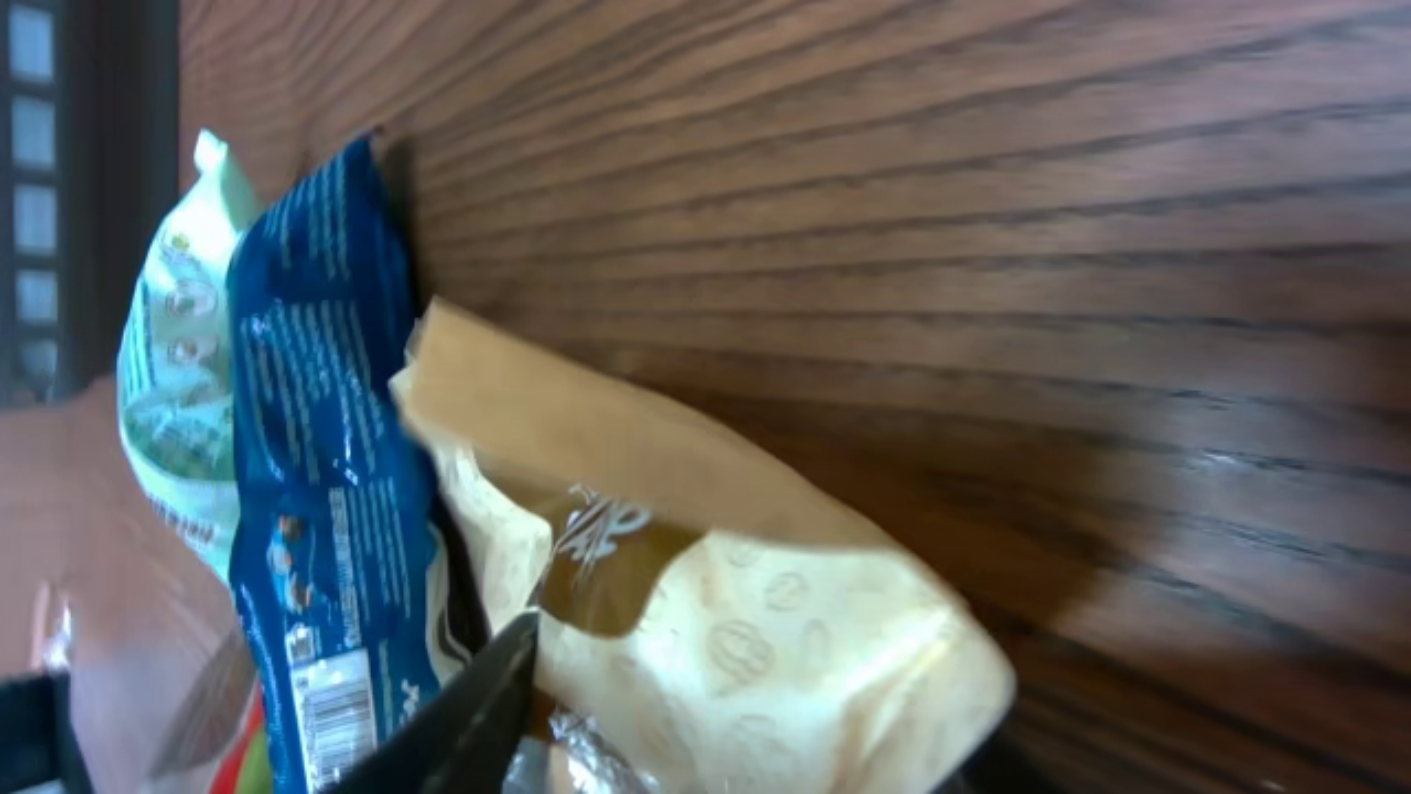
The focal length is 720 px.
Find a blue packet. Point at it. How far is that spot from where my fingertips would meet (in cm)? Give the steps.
Where the fingertips would meet: pixel (697, 655), depth: about 9.5 cm
Blue packet: pixel (340, 576), depth: about 14.3 cm
Forward = object depth - fingertip depth = 14.3 - 9.5 = 4.8 cm
Right of the fingertips: about -7.2 cm
Down from the fingertips: about 0.2 cm
Straight-line distance = sqrt(forward^2 + right^2 + down^2) = sqrt(4.8^2 + (-7.2)^2 + 0.2^2) = 8.7 cm
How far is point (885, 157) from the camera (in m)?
0.104
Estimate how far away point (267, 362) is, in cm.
15.6
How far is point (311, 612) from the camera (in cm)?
14.0
